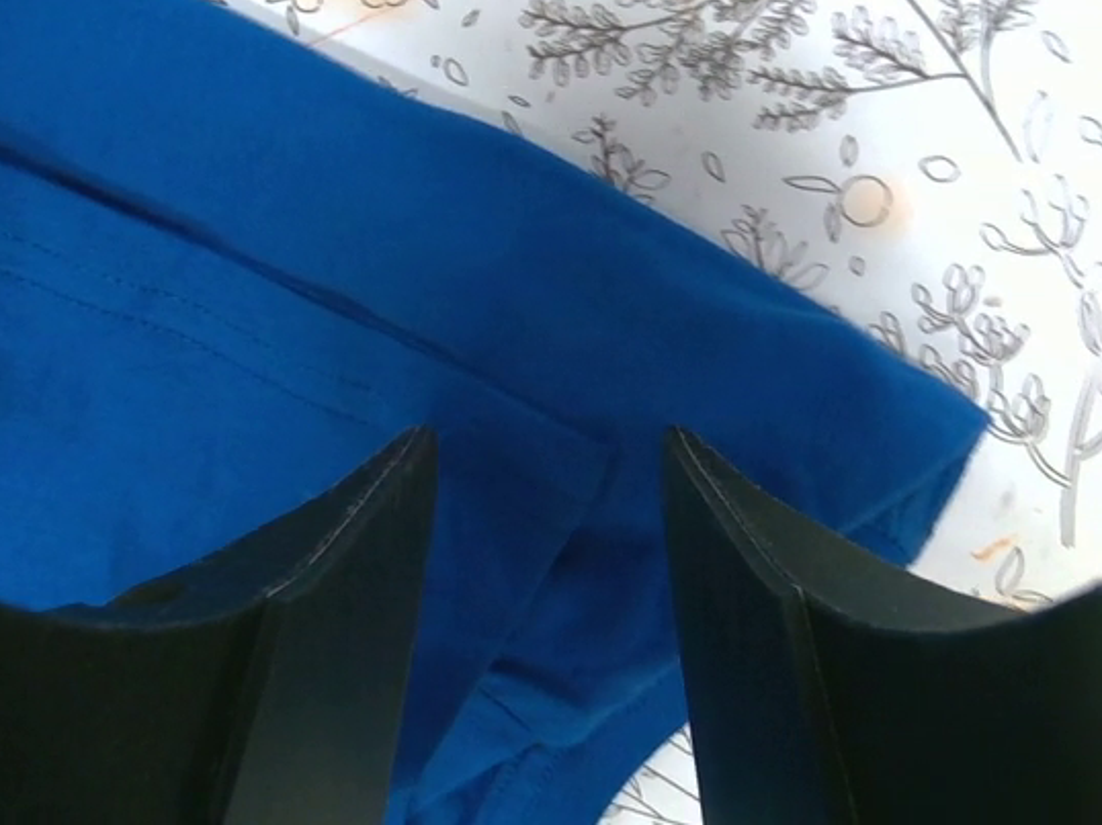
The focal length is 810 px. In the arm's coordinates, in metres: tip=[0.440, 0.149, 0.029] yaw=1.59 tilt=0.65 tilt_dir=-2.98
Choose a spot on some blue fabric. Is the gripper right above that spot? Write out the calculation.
Blue fabric: pixel (205, 263)
Going straight down, the gripper lands at: (548, 439)
Error right in the image ≈ -0.065 m
Error up in the image ≈ 0.032 m
Image right, in the arm's axes = (cos(yaw), sin(yaw)) = (cos(1.59), sin(1.59)) = (-0.019, 1.000)
Image up, in the arm's axes = (-sin(yaw), cos(yaw)) = (-1.000, -0.019)
Move = error right × image right + error up × image up = -0.065 × (-0.019, 1.000) + 0.032 × (-1.000, -0.019) = (-0.031, -0.066) m
Target = tip + move = (0.440, 0.149) + (-0.031, -0.066) = (0.409, 0.083) m
Length of the move = √((-0.031)² + (-0.066)²) = 0.073 m
Lined up (within 0.02 m)? 0.073 ≥ 0.02, so no
